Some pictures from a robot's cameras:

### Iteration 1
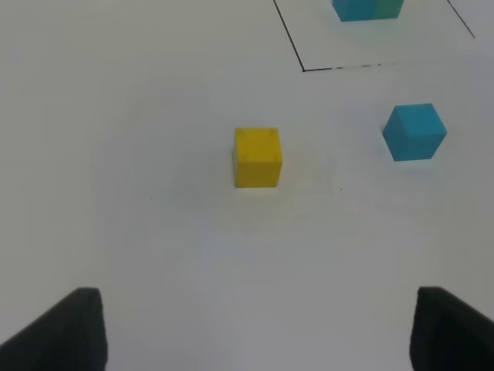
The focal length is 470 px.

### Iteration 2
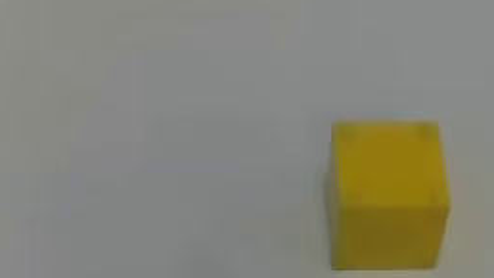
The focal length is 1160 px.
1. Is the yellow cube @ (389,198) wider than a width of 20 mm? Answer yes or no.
Yes.
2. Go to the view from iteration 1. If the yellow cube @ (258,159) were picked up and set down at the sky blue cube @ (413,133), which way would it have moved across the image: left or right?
Right.
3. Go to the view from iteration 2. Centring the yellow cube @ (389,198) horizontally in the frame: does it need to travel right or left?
Left.
